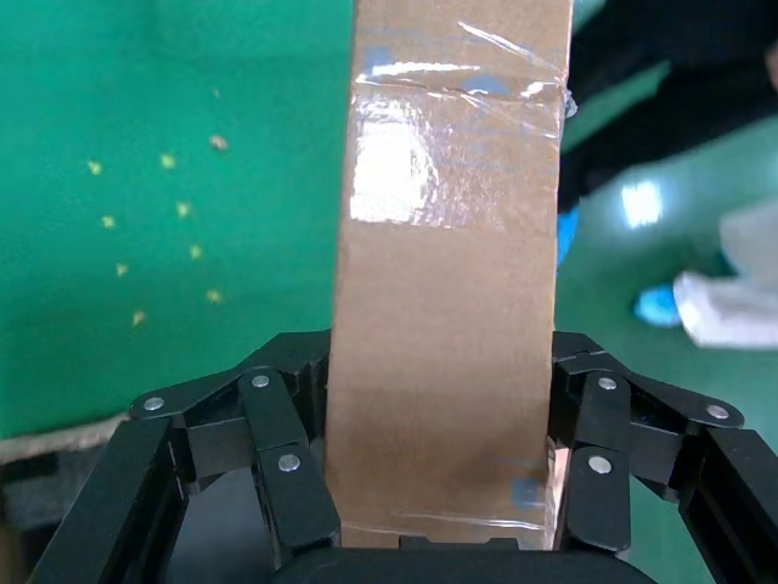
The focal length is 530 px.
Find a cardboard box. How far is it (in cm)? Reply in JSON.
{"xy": [445, 264], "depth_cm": 12.1}
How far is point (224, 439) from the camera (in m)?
0.11
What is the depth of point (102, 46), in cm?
54.1
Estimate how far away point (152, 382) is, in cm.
52.7
